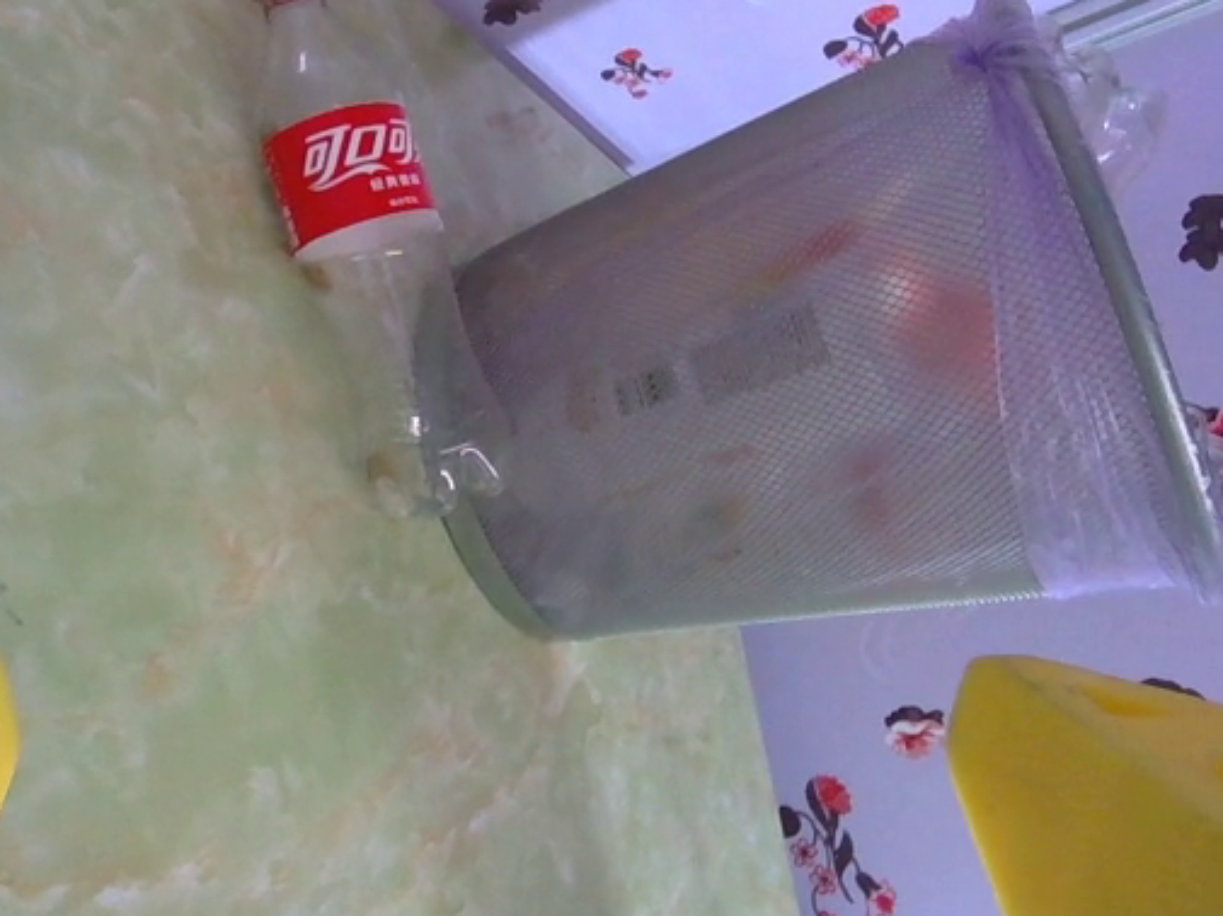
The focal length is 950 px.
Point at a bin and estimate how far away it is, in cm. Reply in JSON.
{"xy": [810, 396], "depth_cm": 34.7}
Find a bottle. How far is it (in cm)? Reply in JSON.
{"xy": [345, 151], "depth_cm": 36.7}
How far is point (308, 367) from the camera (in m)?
0.389
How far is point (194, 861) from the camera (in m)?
0.277
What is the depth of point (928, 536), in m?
0.358
